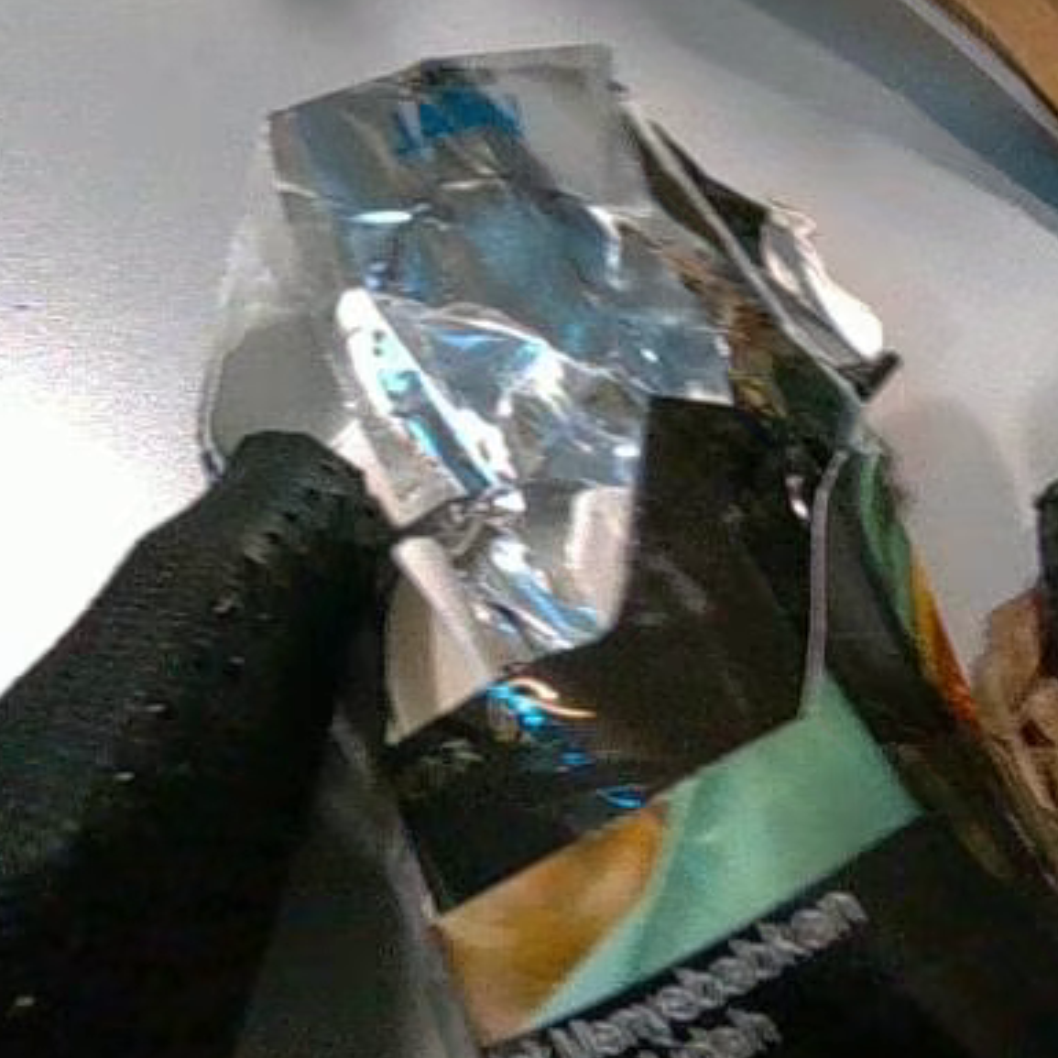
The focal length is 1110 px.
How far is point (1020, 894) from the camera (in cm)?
7.6
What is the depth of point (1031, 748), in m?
0.103
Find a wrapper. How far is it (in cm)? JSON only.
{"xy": [715, 831], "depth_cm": 7.2}
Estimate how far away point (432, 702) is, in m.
0.080
